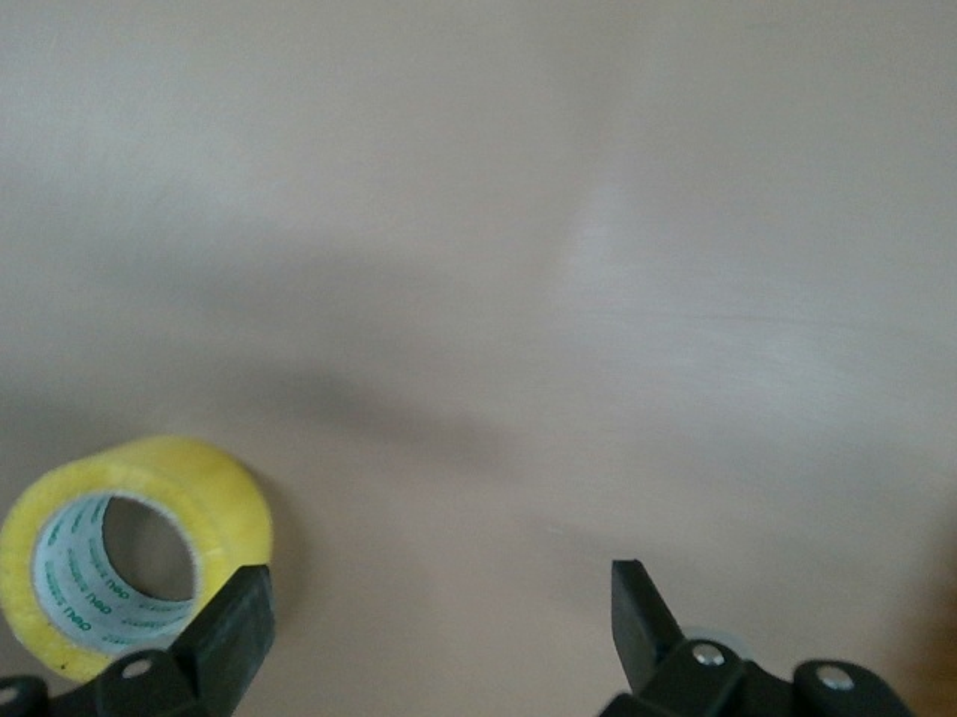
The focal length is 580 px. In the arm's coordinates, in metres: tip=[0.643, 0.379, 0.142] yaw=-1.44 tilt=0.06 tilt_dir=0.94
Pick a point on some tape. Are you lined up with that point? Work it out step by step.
Tape: pixel (75, 613)
Spot straight below the gripper: (469, 454)
Gap right in the picture ≈ -0.187 m
Gap up in the picture ≈ -0.066 m
Picture right, in the arm's axes = (cos(yaw), sin(yaw)) = (cos(-1.44), sin(-1.44)) = (0.130, -0.991)
Picture up, in the arm's axes = (-sin(yaw), cos(yaw)) = (0.991, 0.130)
Move = gap right * picture right + gap up * picture up = -0.187 * (0.130, -0.991) + (-0.066) * (0.991, 0.130) = (-0.090, 0.177) m
Goal = tip + move = (0.643, 0.379) + (-0.090, 0.177) = (0.553, 0.556) m
Length of the move = sqrt((-0.090)^2 + 0.177^2) = 0.199 m
Lined up (within 0.02 m)? 0.199 >= 0.02, so no
